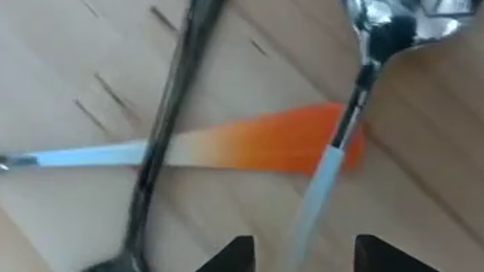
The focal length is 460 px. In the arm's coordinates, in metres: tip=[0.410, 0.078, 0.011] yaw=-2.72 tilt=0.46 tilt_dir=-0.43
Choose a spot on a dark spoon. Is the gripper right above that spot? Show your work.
Dark spoon: pixel (159, 143)
Going straight down, the gripper lands at: (317, 248)
Gap right in the image ≈ -0.046 m
Gap up in the image ≈ 0.028 m
Image right, in the arm's axes = (cos(yaw), sin(yaw)) = (cos(-2.72), sin(-2.72)) = (-0.912, -0.409)
Image up, in the arm's axes = (-sin(yaw), cos(yaw)) = (0.409, -0.912)
Move = gap right × image right + gap up × image up = -0.046 × (-0.912, -0.409) + 0.028 × (0.409, -0.912) = (0.053, -0.007) m
Goal = tip + move = (0.410, 0.078) + (0.053, -0.007) = (0.463, 0.071) m
Length of the move = √(0.053² + (-0.007)²) = 0.053 m
Lined up (within 0.02 m)? 0.053 ≥ 0.02, so no
